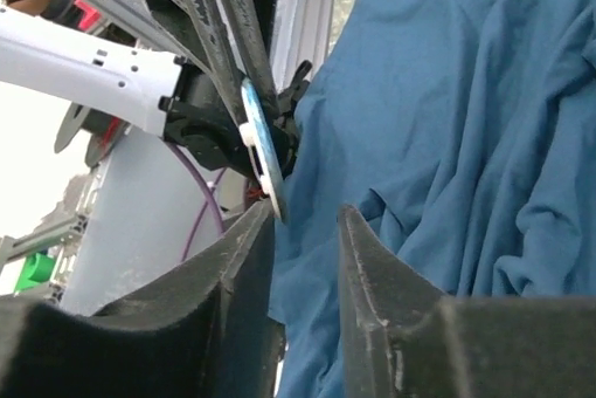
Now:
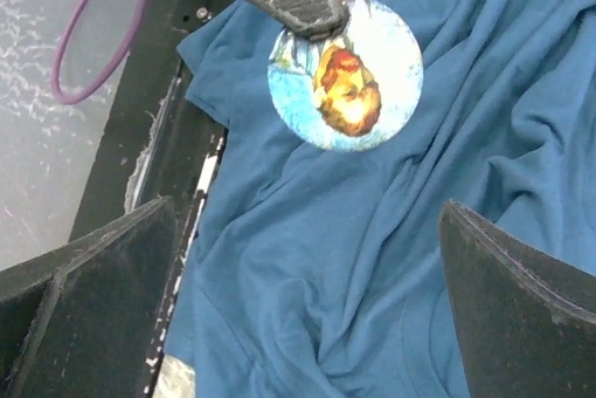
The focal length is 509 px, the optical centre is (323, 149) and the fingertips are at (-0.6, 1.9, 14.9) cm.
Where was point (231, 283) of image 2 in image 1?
out of view
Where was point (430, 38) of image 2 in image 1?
[432, 178]
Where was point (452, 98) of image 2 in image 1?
[464, 223]
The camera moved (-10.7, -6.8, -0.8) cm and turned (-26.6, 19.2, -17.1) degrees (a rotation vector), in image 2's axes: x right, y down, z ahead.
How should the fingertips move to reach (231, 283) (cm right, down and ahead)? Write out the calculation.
Match in image 1: out of view, so can't triangulate
Estimated depth ~ 38.0 cm
Right of the camera = (x - centre x) * depth / focal length = (231 - 323) * 38.0 / 509 = -6.9 cm
Down from the camera = (y - centre y) * depth / focal length = (283 - 149) * 38.0 / 509 = 10.0 cm
Offset = (right, down, depth) - fingertips = (-6.9, 10.0, 38.0) - (-0.6, 1.9, 14.9) = (-6.3, 8.1, 23.1) cm
Is that point where the fingertips would close? no
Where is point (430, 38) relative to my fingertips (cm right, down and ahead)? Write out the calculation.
Match in image 1: (432, 178)
Lens distortion: small
Corrected for the turn = (432, 178) rotated by (26.6, -19.2, 17.1) degrees = (284, -61)
Shift in x = 284 - 430 = -146 px
Pixels from centre = 284 - 323 = -39 px
Depth = (focal length * move right - pixels from centre * move ahead) / shift = (509 * (-10.7) - (-39) * (-0.8)) / (-146) = (-5446.3 - 31.2) / (-146) = -5477.5 / (-146) = 37.5 cm
Right of the camera = (x - centre x) * depth / focal length = (430 - 323) * 37.5 / 509 = 7.9 cm
Down from the camera = (y - centre y) * depth / focal length = (38 - 149) * 37.5 / 509 = -8.2 cm
Offset = (right, down, depth) - fingertips = (7.9, -8.2, 37.5) - (-0.6, 1.9, 14.9) = (8.5, -10.1, 22.6) cm
Is that point where the fingertips would close? no
